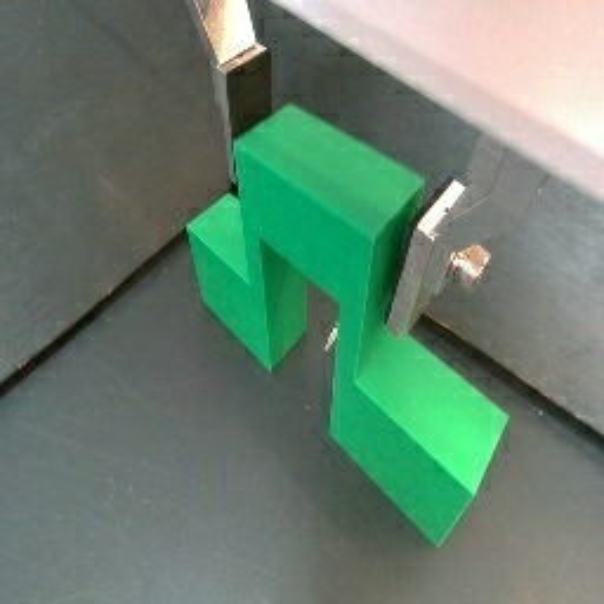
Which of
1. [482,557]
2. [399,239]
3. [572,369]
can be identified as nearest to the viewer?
[399,239]

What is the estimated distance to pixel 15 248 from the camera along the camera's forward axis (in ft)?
0.653

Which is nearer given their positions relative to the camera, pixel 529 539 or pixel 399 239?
pixel 399 239

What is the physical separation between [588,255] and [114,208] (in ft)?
0.858

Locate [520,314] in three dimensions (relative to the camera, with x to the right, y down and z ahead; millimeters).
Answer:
(116, 4, 189)

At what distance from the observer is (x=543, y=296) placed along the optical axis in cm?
18.5

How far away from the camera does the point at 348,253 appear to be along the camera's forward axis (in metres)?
0.116

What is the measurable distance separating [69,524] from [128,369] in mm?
64

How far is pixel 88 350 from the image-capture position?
21.3 centimetres

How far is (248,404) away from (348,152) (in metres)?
0.111

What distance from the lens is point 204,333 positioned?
0.219m

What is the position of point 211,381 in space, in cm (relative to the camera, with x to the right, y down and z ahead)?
(-4.6, 3.1, 20.2)

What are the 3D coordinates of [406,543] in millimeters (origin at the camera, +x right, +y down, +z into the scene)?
(49, 78, 159)

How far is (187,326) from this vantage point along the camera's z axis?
0.222 metres

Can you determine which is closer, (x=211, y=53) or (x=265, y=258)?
(x=211, y=53)

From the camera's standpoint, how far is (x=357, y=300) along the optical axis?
123mm

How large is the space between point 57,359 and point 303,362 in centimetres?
14.0

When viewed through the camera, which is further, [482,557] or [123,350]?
[123,350]

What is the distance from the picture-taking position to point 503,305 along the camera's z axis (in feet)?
0.630

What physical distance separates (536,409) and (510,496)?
43mm

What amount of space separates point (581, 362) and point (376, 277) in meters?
0.128

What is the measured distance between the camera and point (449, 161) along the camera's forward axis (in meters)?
0.211

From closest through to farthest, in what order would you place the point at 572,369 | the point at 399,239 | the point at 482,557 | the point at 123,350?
the point at 399,239 < the point at 482,557 < the point at 572,369 < the point at 123,350
